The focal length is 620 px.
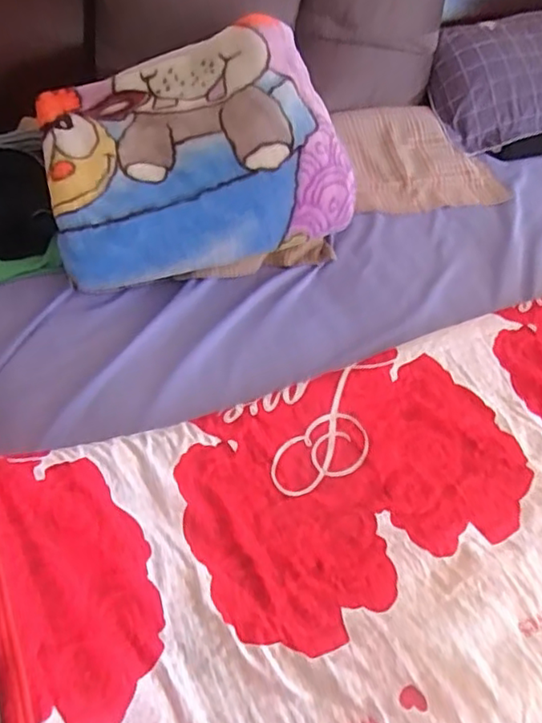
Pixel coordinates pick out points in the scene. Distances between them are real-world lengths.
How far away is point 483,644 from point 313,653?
0.673 ft

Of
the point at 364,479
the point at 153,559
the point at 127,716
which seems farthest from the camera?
the point at 364,479

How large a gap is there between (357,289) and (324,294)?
0.07m

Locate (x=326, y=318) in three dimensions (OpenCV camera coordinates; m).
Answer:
(0.099, -0.080, 1.125)

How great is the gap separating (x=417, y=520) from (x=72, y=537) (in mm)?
458

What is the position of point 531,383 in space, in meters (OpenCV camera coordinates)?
(0.422, 0.034, 1.053)

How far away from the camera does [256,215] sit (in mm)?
1028

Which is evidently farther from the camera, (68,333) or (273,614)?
(68,333)

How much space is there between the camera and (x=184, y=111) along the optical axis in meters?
1.04

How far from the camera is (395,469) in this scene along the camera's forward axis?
927 mm

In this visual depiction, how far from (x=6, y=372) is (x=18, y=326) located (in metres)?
0.08

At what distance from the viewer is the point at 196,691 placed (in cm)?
71.4

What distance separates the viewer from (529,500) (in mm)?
928

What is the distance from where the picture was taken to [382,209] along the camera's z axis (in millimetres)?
1370

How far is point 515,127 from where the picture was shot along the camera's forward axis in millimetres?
1541

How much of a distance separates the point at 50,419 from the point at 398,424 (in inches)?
21.59

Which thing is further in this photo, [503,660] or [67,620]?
[503,660]

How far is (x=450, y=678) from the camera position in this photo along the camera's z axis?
29.69 inches

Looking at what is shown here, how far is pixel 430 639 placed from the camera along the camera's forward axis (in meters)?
0.78

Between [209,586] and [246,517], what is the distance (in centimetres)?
10.2

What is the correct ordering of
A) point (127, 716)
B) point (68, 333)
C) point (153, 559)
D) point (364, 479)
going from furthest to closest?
point (68, 333)
point (364, 479)
point (153, 559)
point (127, 716)

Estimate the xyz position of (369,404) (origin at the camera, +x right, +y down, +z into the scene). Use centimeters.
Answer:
(15.0, 6.5, 98.4)

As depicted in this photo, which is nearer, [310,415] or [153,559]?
[153,559]
